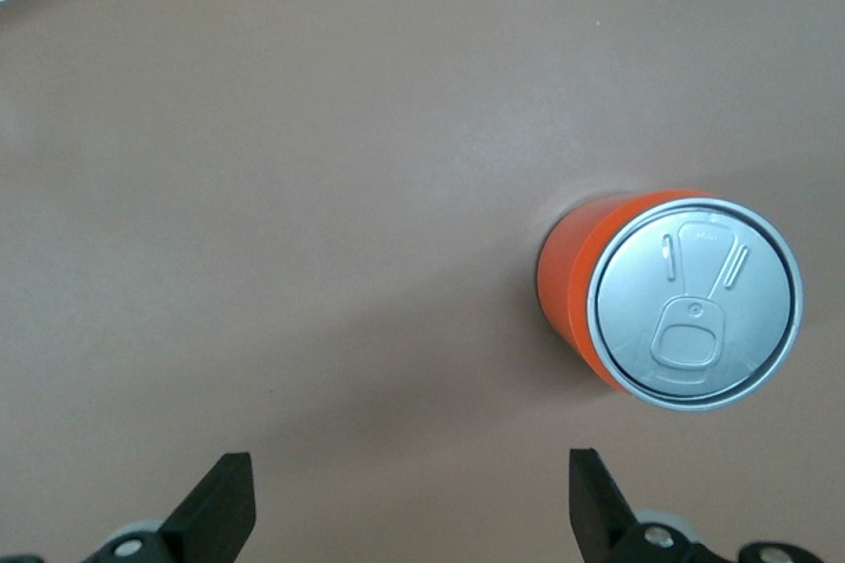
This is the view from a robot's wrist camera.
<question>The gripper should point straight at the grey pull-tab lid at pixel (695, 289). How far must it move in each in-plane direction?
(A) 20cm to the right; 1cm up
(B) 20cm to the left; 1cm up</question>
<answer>(A) 20cm to the right; 1cm up</answer>
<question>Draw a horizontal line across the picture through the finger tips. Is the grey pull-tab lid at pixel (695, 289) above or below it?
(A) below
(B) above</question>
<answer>(B) above</answer>
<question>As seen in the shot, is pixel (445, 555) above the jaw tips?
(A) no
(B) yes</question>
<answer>(A) no</answer>
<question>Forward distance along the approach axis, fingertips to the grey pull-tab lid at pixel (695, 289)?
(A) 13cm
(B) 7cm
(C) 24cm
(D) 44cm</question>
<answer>(C) 24cm</answer>
